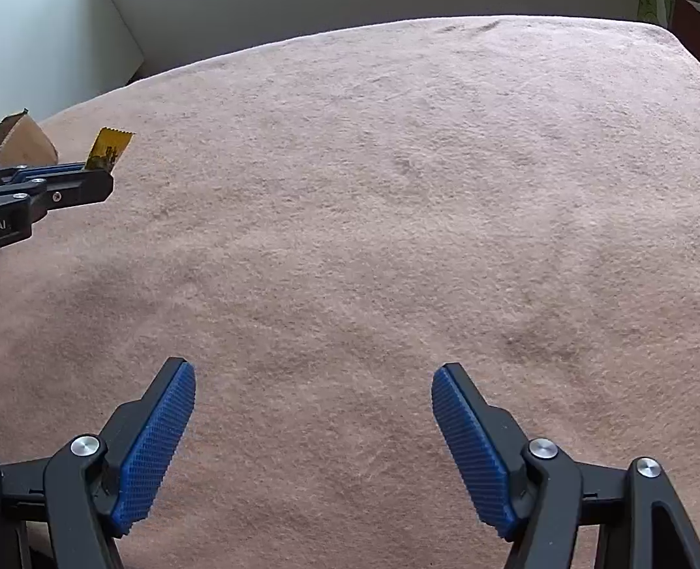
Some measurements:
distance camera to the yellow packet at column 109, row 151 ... 0.178 metres
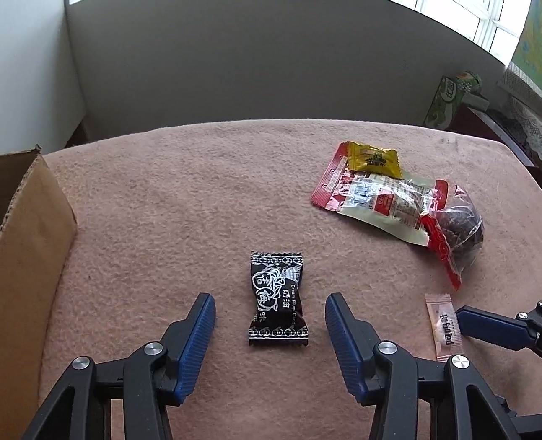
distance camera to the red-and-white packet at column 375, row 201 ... 0.165 metres
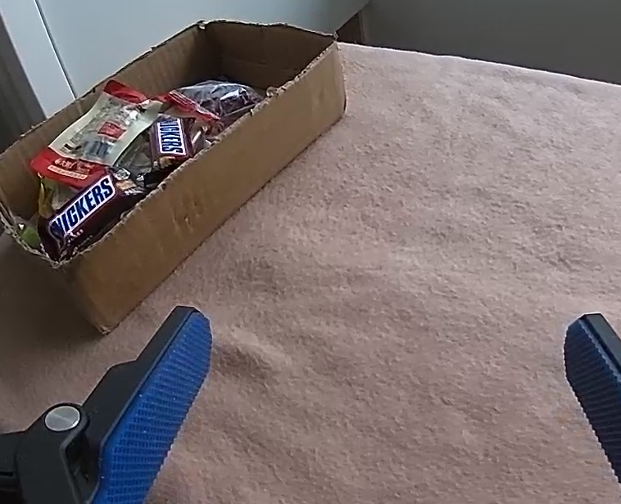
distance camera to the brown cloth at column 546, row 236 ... 0.268 metres
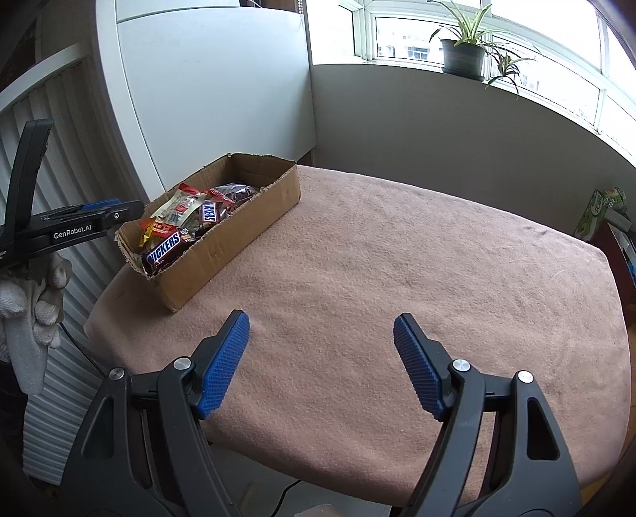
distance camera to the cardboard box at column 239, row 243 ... 0.293 metres
